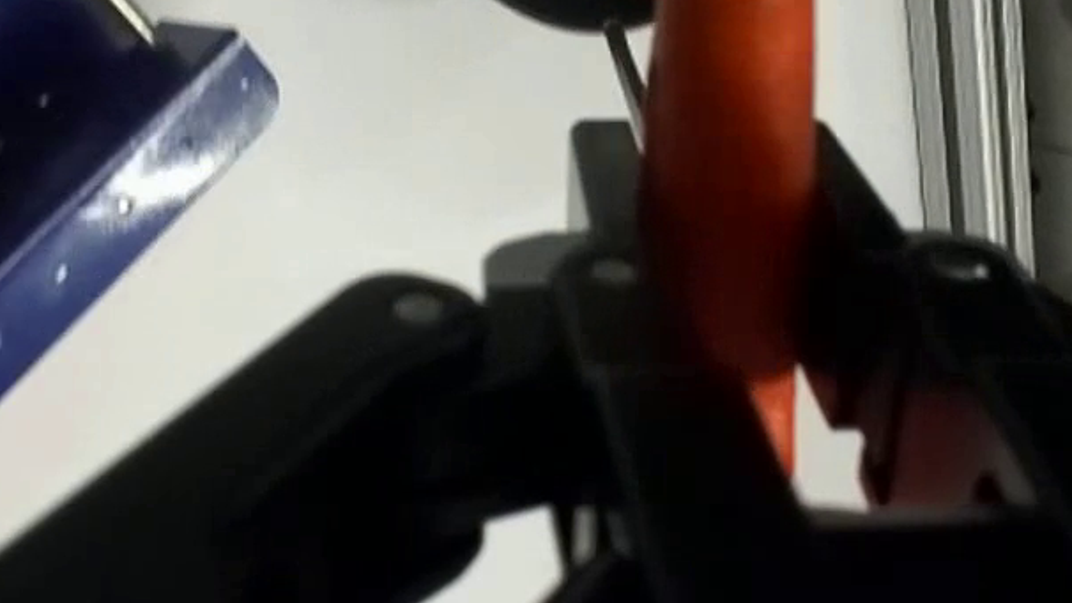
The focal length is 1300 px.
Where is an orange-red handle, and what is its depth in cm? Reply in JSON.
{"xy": [729, 181], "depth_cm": 14.3}
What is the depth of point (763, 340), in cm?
14.4
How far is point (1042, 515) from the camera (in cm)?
9.0
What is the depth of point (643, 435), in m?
0.096
